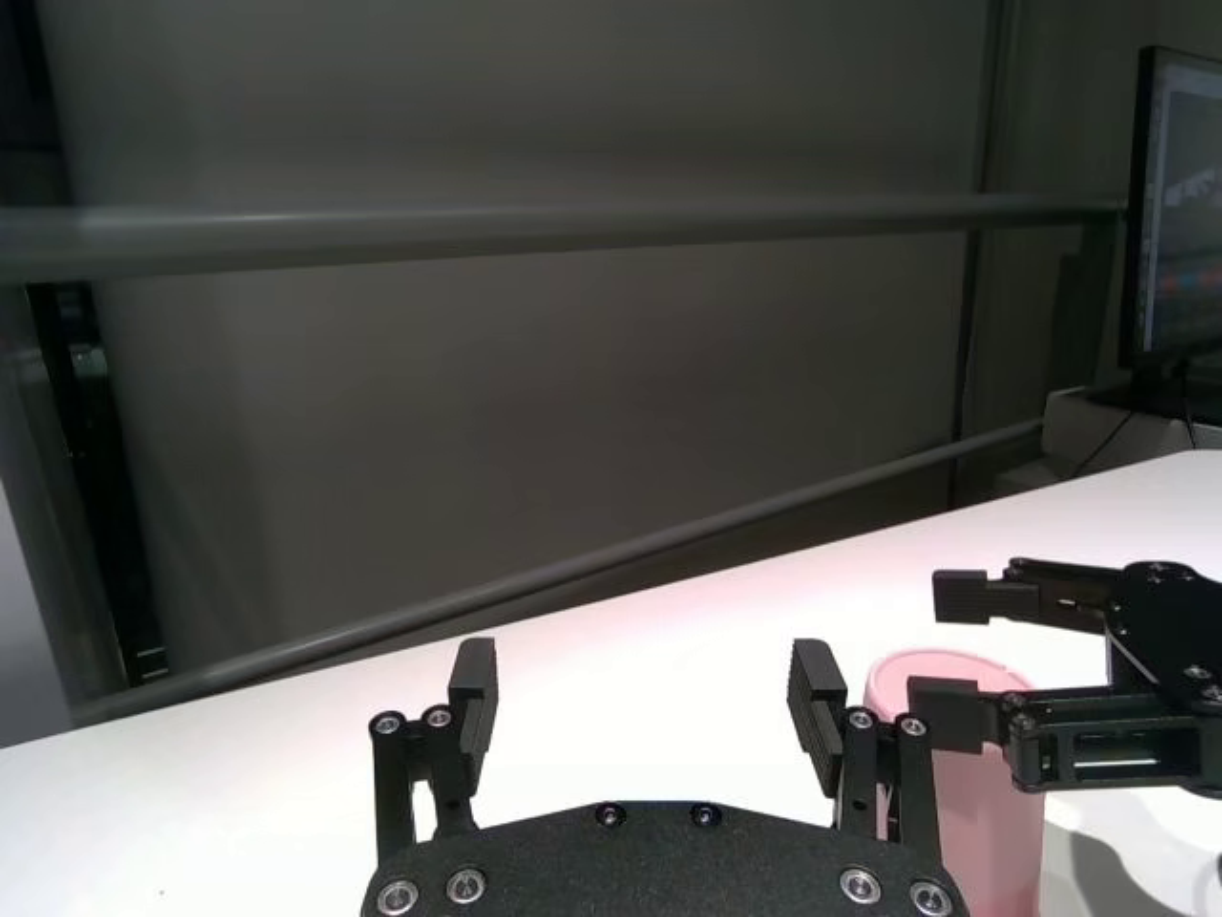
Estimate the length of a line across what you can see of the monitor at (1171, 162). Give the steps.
Actual size: about 36.0 cm
Edge pixels: (1171, 50), (1171, 362)
Size in the image = 362 - 50 = 312 px
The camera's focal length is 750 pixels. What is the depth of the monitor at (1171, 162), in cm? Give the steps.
Distance = focal length * actual size / size in the image = 750 * 36.0 / 312 = 86.5 cm
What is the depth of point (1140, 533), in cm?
53.4
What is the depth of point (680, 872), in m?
0.095
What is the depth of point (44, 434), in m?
0.585
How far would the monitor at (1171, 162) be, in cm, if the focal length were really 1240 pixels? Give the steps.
Distance = focal length * actual size / size in the image = 1240 * 36.0 / 312 = 143.1 cm
